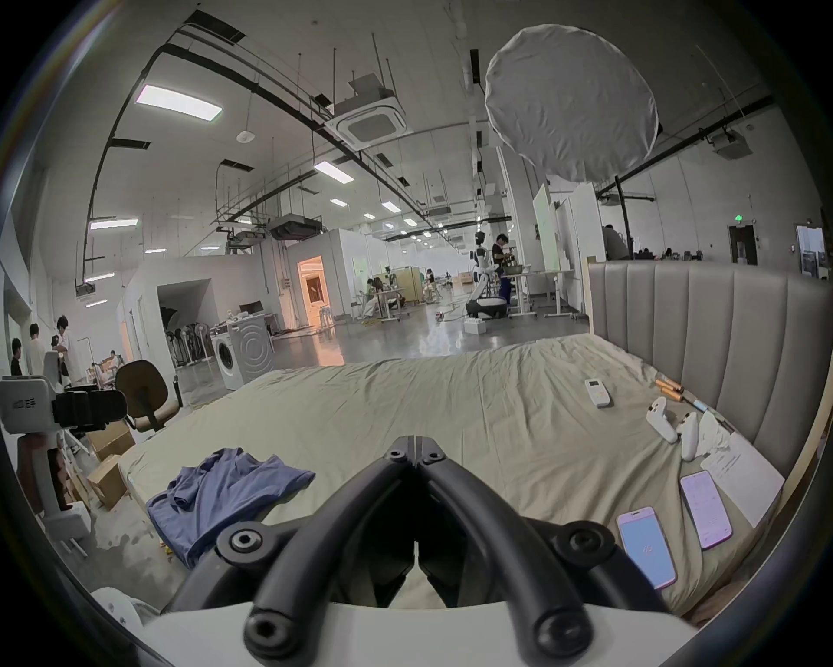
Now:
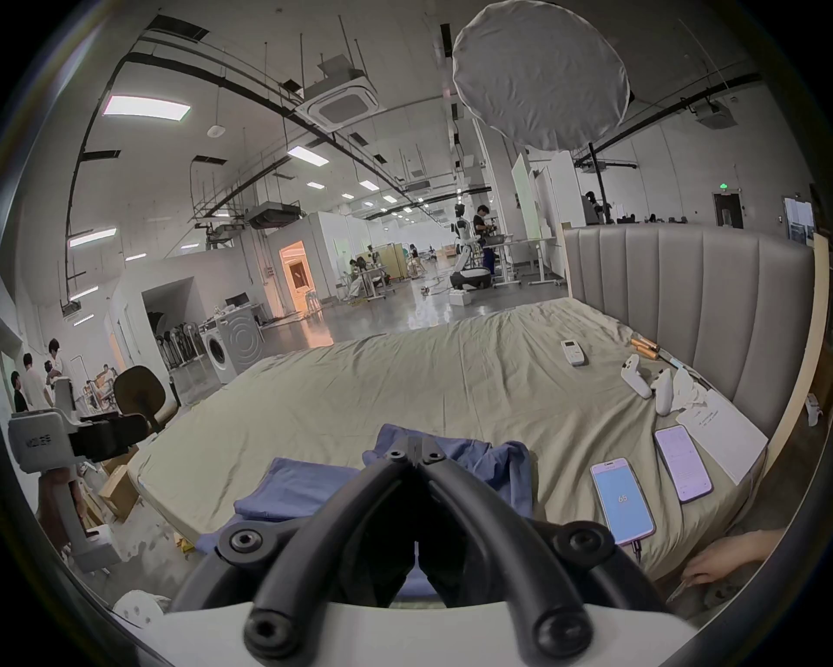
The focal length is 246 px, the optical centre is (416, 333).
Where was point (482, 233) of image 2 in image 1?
[500, 262]
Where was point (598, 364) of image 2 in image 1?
[623, 407]
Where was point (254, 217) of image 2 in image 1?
[276, 228]
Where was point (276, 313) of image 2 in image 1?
[289, 324]
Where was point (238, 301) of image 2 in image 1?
[252, 309]
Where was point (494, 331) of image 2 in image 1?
[514, 365]
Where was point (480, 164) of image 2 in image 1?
[501, 193]
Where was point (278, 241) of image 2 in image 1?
[297, 253]
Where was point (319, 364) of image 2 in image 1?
[329, 384]
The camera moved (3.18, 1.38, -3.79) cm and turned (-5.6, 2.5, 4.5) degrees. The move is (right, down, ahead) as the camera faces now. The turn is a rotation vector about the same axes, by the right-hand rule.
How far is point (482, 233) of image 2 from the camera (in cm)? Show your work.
In image 1: (500, 262)
Lens distortion: small
With the camera's turn undone = (500, 262) rotated by (5.6, -2.5, -4.5) degrees = (484, 230)
Disparity in y = 230 − 233 = -3 px, too small to triangulate
Depth by eye ≈ 400.4 cm
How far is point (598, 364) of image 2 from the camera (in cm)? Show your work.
In image 1: (623, 407)
Lens distortion: too large to triangulate
Depth by eye ≈ 53.9 cm
